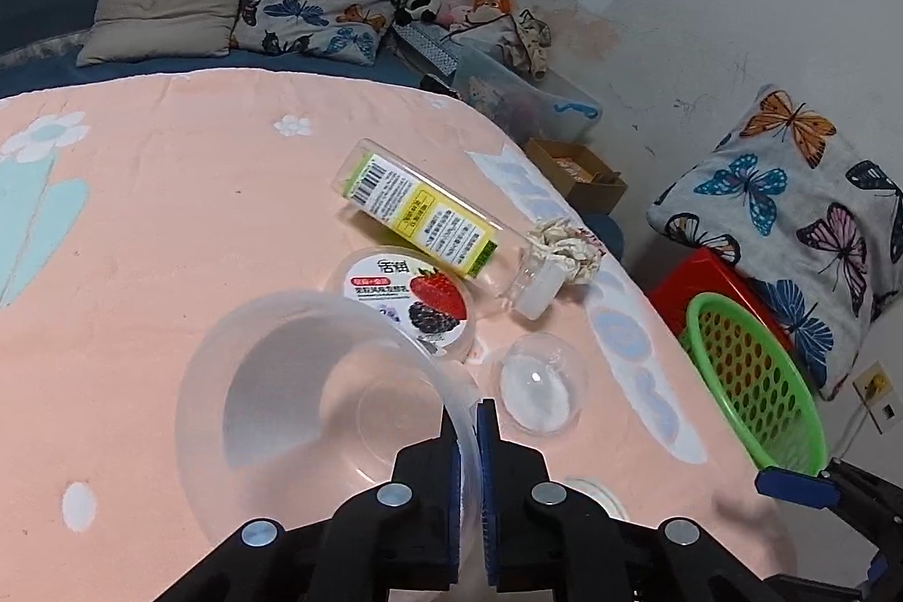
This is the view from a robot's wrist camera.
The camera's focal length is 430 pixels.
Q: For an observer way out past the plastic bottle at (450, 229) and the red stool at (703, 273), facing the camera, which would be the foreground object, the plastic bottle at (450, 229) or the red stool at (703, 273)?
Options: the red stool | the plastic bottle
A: the red stool
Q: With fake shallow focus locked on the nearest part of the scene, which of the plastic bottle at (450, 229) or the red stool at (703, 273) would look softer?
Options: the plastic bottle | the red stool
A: the red stool
